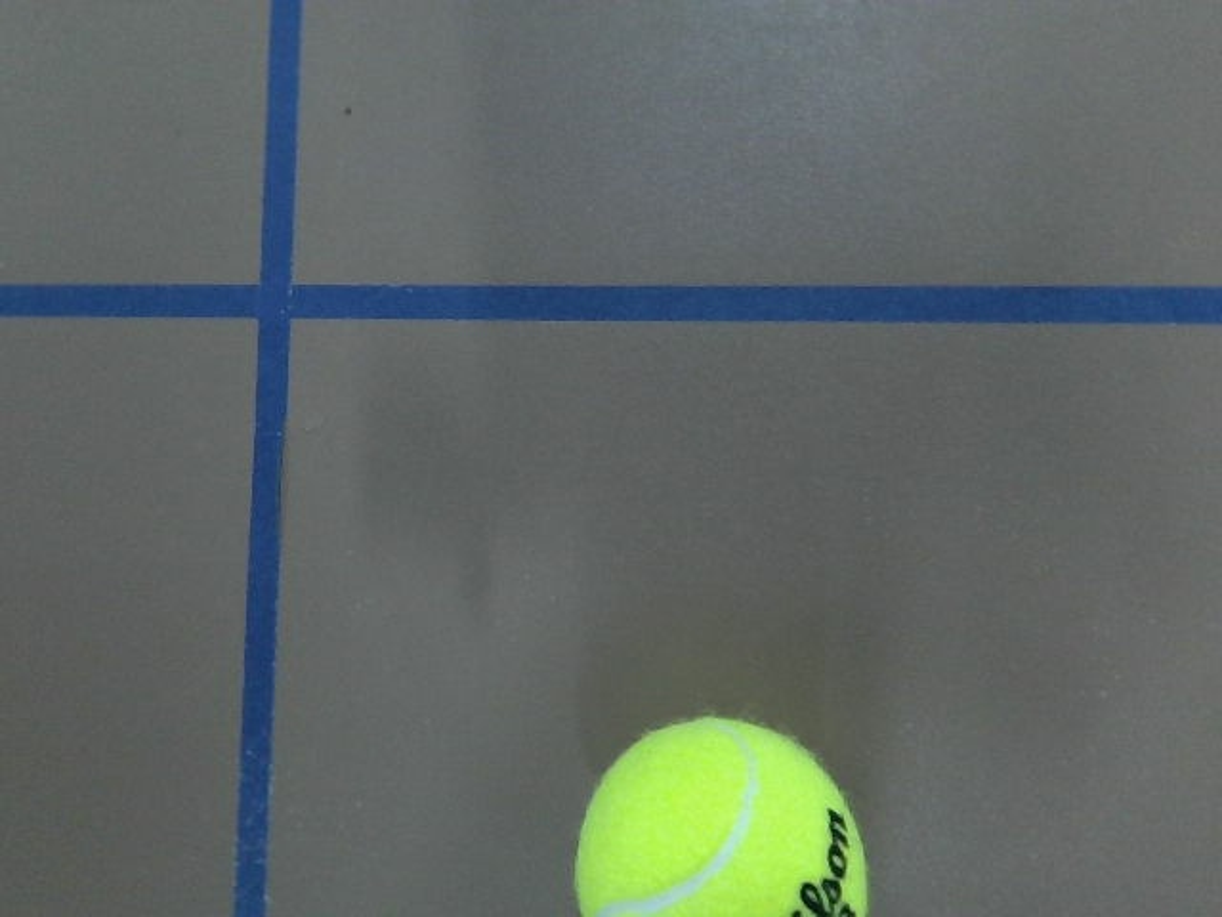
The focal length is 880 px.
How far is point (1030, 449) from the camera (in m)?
0.228
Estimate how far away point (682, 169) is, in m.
0.235
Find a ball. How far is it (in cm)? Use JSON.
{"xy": [715, 820], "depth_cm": 17.7}
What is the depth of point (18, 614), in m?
0.249
